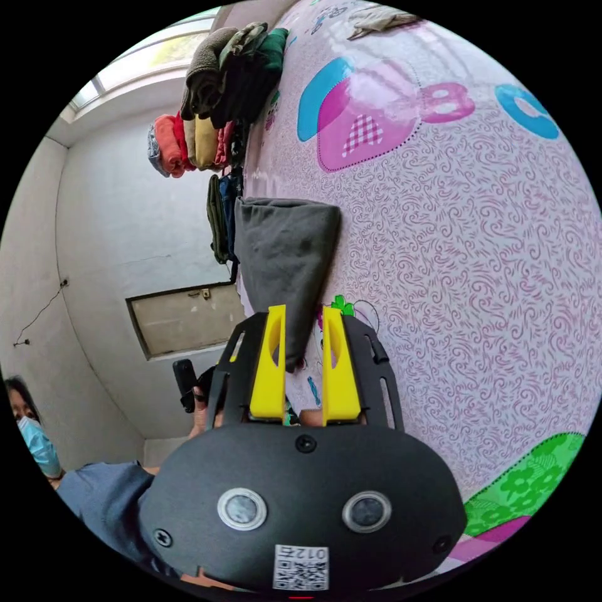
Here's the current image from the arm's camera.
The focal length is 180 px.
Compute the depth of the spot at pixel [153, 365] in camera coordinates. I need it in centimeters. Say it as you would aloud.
one hundred ninety centimetres
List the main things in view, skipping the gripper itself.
folded clothes, patterned bedsheet, masked person, door, window
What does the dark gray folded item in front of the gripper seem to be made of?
It seems to be made of soft fabric.
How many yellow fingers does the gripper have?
The gripper has two yellow fingers.
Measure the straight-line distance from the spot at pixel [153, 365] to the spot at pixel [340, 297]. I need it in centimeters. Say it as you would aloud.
two hundred ninety-one centimetres
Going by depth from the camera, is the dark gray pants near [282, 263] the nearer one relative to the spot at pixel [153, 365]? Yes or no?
yes
